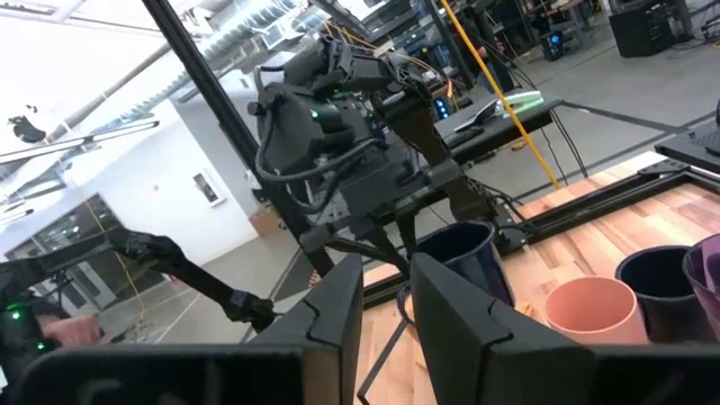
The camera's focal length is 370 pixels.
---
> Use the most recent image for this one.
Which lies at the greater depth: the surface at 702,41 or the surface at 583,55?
the surface at 583,55
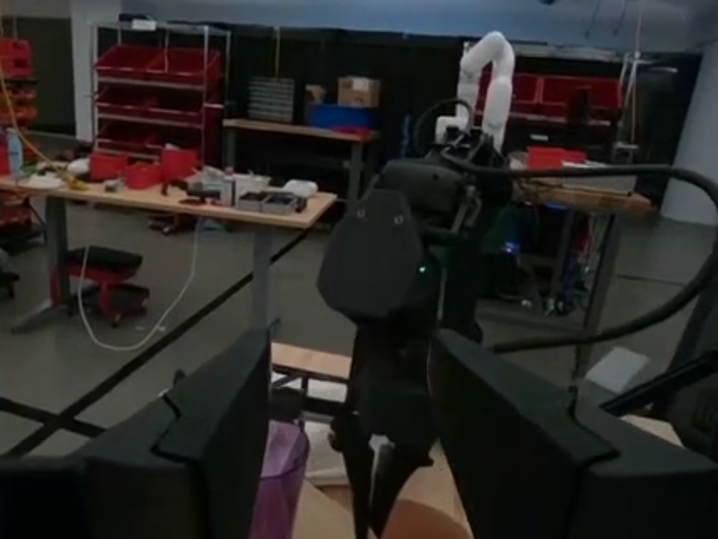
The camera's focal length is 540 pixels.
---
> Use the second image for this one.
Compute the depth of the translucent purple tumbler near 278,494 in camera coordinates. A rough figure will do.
around 0.4 m
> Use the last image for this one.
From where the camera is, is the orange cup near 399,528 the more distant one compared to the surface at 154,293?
no
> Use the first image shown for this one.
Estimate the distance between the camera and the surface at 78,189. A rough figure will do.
around 4.9 m
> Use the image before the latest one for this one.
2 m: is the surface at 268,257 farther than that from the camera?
yes
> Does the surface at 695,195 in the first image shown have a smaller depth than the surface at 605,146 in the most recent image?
yes
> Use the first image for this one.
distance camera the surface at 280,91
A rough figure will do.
around 0.3 m
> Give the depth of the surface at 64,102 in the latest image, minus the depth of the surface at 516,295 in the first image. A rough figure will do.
4.8 m
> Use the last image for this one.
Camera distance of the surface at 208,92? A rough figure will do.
around 5.2 m
